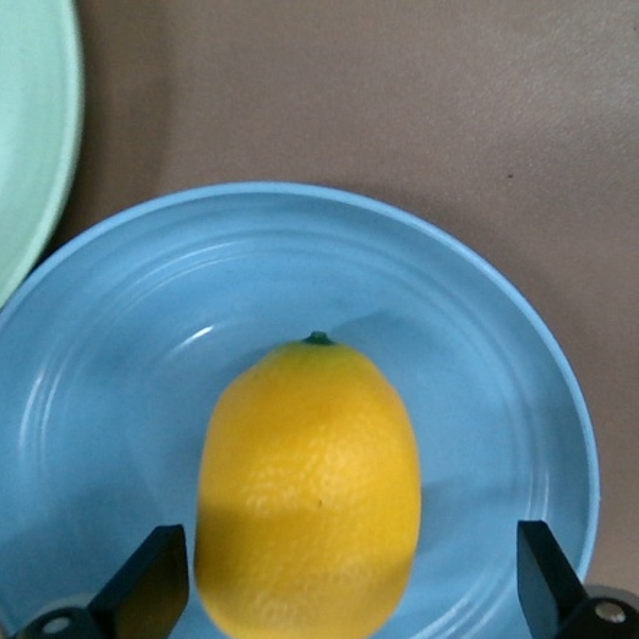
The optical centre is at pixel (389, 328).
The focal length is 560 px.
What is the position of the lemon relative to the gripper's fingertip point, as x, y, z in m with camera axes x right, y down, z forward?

-0.009, -0.019, -0.030

